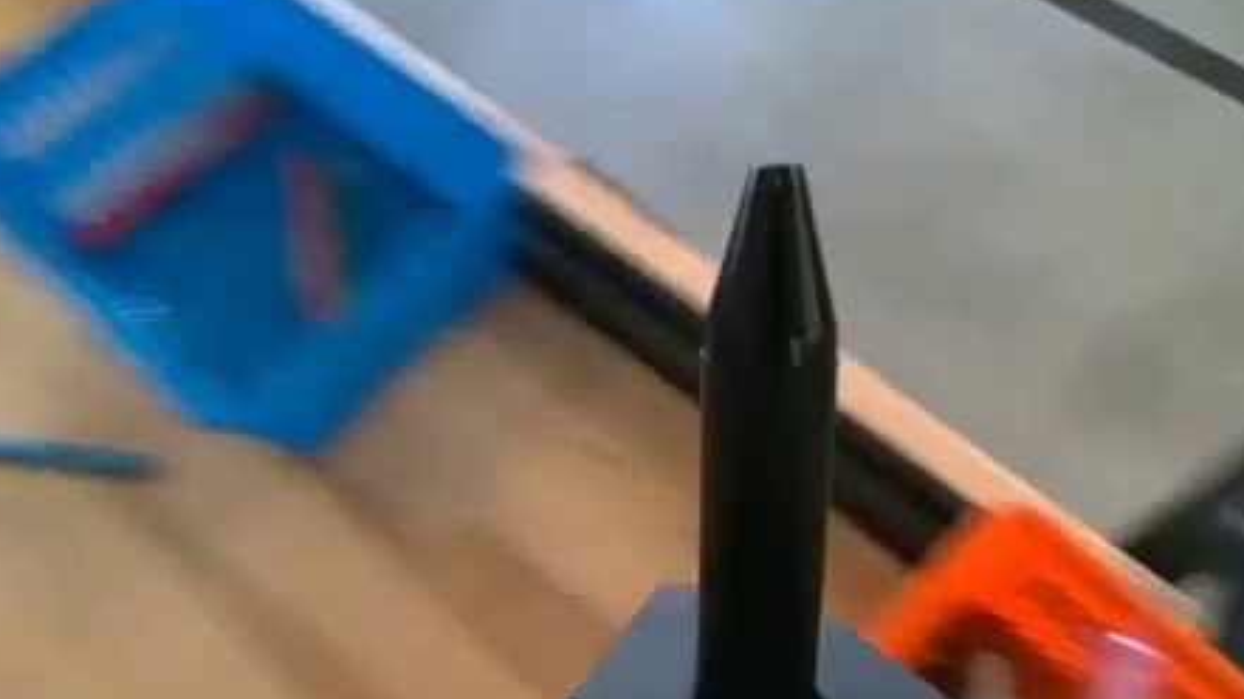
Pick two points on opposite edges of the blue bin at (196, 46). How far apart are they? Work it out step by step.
True size ≈ 14.8 cm
Opposite edges: (83, 15), (413, 351)
Size in pixels = √((413 − 83)² + (351 − 15)²) = 471 px
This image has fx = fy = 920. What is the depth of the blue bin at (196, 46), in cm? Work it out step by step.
Distance = focal length × true size ÷ size in pixels = 920 × 14.8 ÷ 471 = 28.9 cm
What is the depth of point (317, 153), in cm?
31.8
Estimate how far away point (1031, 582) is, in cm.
22.6
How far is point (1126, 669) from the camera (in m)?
0.20
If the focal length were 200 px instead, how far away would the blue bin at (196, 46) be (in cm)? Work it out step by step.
Distance = focal length × true size ÷ size in pixels = 200 × 14.8 ÷ 471 = 6.3 cm
